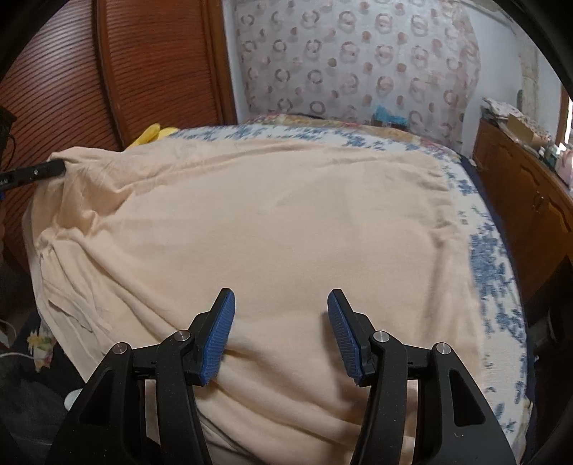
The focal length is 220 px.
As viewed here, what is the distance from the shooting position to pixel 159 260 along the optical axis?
0.547ft

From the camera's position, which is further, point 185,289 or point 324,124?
point 324,124

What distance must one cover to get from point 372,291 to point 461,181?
0.27 metres

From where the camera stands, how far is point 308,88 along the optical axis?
5.742ft

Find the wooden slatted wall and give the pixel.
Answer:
(61, 82)

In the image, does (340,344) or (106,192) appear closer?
(340,344)

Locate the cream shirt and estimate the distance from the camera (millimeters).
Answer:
[272,222], 193 millimeters

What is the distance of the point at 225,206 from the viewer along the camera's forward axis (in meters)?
0.22

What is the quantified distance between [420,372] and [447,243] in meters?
0.11

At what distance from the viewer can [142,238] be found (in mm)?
190

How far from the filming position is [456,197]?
214 mm

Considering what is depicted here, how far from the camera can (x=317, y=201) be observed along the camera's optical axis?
209 millimetres

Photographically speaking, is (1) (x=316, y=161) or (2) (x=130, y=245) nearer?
(2) (x=130, y=245)

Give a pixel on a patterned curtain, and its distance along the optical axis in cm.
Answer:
(358,61), 139.1 cm

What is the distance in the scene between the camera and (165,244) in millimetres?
180

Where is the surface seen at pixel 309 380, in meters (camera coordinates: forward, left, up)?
(0.089, -0.014, -0.069)

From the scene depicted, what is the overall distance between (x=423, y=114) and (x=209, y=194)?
6.869 ft

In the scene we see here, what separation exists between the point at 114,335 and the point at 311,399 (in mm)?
137

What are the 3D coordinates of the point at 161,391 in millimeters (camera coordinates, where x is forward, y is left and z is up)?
(47, 36, -46)

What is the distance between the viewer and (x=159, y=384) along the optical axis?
0.161 ft
